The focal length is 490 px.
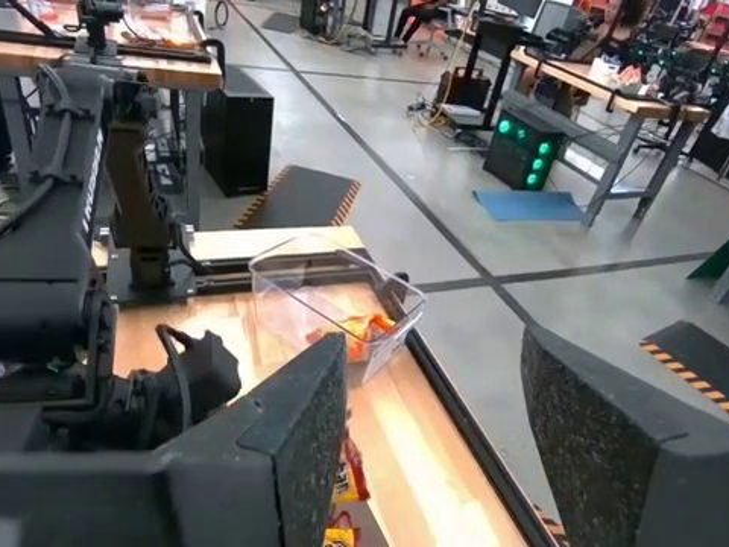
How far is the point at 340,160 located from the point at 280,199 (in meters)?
0.809

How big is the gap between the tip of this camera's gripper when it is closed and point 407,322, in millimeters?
595

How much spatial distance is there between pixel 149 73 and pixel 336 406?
78.83 inches

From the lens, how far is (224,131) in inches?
103.44

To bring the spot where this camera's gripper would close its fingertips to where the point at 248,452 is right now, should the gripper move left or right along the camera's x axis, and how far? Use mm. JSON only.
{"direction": "left", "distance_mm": 29}

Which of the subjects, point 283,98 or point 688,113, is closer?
point 688,113

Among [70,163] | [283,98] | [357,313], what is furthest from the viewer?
[283,98]

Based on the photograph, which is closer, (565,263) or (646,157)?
(565,263)

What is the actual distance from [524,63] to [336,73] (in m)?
2.327

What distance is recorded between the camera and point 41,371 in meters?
0.318

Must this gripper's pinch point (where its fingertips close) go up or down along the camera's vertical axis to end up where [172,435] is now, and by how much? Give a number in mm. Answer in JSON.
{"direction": "down", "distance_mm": 103}

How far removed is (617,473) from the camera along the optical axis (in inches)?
2.67

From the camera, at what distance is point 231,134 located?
2.637 m

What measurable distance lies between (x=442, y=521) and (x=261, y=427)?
1.867 ft

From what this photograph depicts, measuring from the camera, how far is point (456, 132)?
439.7 cm

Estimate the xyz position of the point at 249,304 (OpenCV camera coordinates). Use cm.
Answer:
(-18.6, 5.1, 81.3)

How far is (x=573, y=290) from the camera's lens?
260.8 centimetres

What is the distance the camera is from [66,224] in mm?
340

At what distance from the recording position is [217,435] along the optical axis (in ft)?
0.209

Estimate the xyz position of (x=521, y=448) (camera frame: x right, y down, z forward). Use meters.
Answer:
(0.554, 0.617, 1.708)

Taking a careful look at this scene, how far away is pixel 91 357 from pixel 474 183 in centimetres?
348.6

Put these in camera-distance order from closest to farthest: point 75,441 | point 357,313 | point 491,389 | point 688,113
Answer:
point 75,441, point 357,313, point 491,389, point 688,113

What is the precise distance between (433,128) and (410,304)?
3.903 m

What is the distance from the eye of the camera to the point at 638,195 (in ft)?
11.271

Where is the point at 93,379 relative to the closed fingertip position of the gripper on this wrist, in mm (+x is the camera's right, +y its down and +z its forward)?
(-187, 49, 209)

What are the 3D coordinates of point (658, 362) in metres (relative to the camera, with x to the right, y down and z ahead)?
(1.359, 0.411, 2.210)

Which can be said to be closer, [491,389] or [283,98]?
[491,389]
